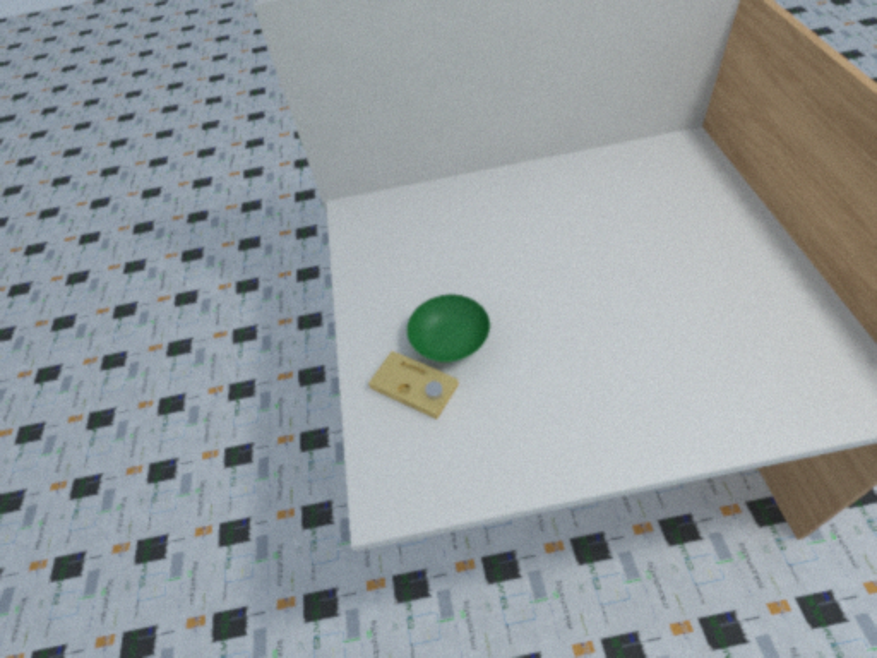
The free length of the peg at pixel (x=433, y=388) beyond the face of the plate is 1.5 cm.
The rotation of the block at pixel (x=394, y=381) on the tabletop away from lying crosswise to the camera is 30 degrees.
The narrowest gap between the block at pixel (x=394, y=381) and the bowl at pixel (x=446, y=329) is 1.4 cm.
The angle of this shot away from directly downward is 37 degrees.
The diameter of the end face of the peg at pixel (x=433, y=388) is 3.5 cm.
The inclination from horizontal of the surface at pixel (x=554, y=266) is 0 degrees.
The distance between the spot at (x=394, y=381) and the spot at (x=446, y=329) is 17.8 cm.
